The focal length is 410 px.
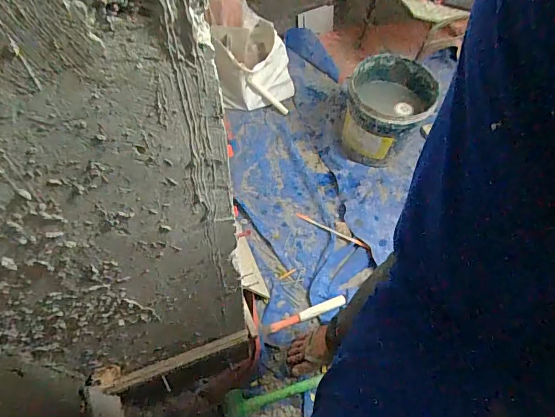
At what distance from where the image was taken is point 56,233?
37.8cm

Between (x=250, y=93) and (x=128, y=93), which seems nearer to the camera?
(x=128, y=93)

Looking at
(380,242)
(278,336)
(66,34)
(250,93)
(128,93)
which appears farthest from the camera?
(250,93)

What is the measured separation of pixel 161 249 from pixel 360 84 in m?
1.246

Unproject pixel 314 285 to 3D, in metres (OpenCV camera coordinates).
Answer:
(0.123, 0.254, 1.359)

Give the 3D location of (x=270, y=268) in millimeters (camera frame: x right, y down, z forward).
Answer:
(-24, 202, 1387)

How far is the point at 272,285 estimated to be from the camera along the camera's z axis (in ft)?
4.447

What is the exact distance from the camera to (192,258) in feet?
1.730

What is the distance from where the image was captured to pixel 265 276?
1370 millimetres

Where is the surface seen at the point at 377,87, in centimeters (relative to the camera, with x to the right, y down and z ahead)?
(37.3, -45.3, 153.6)

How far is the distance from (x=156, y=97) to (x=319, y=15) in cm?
181.5

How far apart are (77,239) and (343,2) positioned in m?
1.851

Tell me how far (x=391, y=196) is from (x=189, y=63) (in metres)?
1.355

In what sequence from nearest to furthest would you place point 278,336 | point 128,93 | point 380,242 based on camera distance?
point 128,93
point 278,336
point 380,242

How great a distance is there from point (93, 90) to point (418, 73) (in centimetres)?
147.2

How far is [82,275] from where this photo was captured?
456mm

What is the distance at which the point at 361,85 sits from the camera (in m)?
1.530

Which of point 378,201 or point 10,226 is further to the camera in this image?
point 378,201

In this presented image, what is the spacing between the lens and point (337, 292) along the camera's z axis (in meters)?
1.348

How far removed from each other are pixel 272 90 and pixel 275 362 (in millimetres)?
1086

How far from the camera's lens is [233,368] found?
3.910ft

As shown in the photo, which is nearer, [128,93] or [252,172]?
[128,93]

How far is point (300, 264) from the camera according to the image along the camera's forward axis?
1407 millimetres
